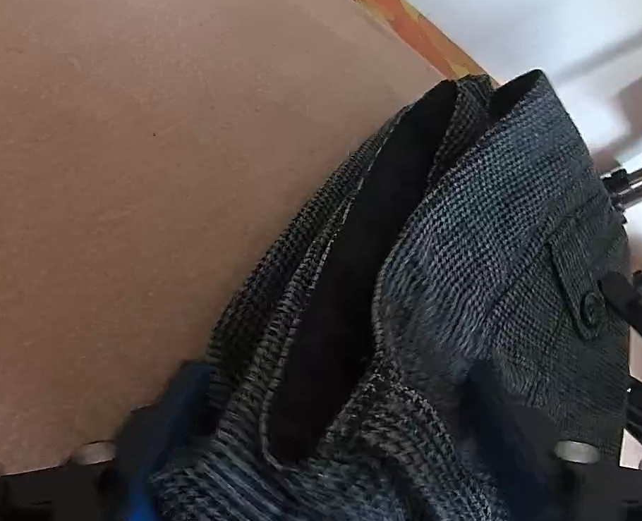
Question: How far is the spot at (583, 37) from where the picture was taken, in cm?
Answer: 27.4 cm.

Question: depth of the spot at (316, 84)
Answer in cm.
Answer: 17.7 cm.

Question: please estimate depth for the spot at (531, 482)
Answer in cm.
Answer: 6.6 cm.

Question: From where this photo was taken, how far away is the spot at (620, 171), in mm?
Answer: 342 mm.

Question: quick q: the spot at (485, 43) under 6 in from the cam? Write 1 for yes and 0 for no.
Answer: 0

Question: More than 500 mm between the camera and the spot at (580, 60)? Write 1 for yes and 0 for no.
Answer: 0

